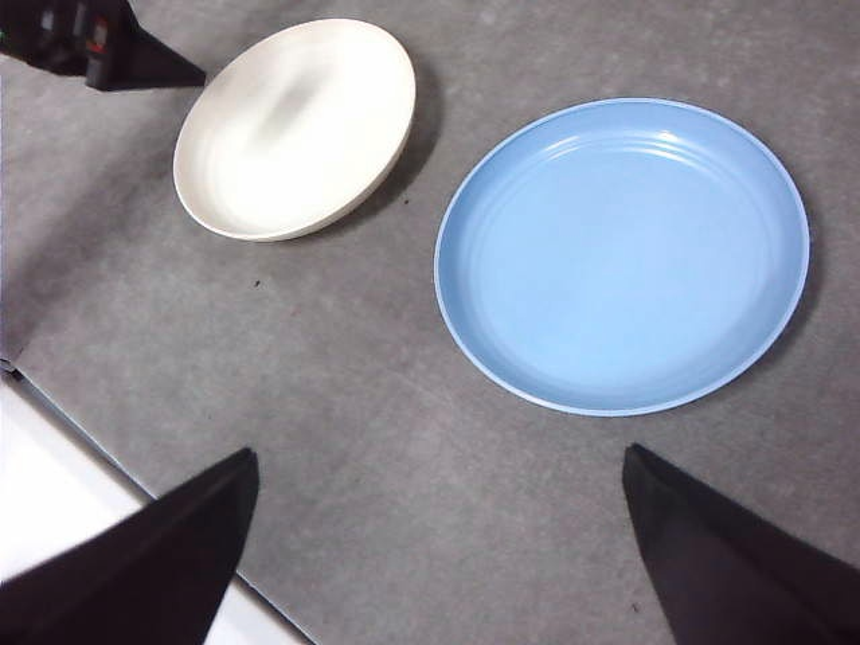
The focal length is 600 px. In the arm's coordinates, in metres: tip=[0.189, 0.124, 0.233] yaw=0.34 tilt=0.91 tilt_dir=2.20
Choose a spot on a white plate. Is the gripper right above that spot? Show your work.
White plate: at (297, 131)
Going straight down, the gripper lands at: (585, 573)
Gap right in the picture ≈ -0.185 m
Gap up in the picture ≈ 0.325 m
Picture right, in the arm's axes = (cos(yaw), sin(yaw)) = (cos(0.34), sin(0.34)) = (0.943, 0.333)
Picture up, in the arm's axes = (-sin(yaw), cos(yaw)) = (-0.333, 0.943)
Move = gap right * picture right + gap up * picture up = -0.185 * (0.943, 0.333) + 0.325 * (-0.333, 0.943) = (-0.283, 0.245) m
Goal = tip + move = (0.189, 0.124) + (-0.283, 0.245) = (-0.094, 0.369) m
Distance to move = sqrt((-0.283)^2 + 0.245^2) = 0.374 m
Lined up (within 0.02 m)? 0.374 >= 0.02, so no
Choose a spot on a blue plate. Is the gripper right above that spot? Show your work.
Blue plate: at (622, 249)
Going straight down, the gripper lands at: (585, 573)
Gap right in the picture ≈ 0.042 m
Gap up in the picture ≈ 0.174 m
Picture right, in the arm's axes = (cos(yaw), sin(yaw)) = (cos(0.34), sin(0.34)) = (0.943, 0.333)
Picture up, in the arm's axes = (-sin(yaw), cos(yaw)) = (-0.333, 0.943)
Move = gap right * picture right + gap up * picture up = 0.042 * (0.943, 0.333) + 0.174 * (-0.333, 0.943) = (-0.018, 0.178) m
Goal = tip + move = (0.189, 0.124) + (-0.018, 0.178) = (0.171, 0.302) m
Distance to move = sqrt((-0.018)^2 + 0.178^2) = 0.179 m
Lined up (within 0.02 m)? 0.179 >= 0.02, so no
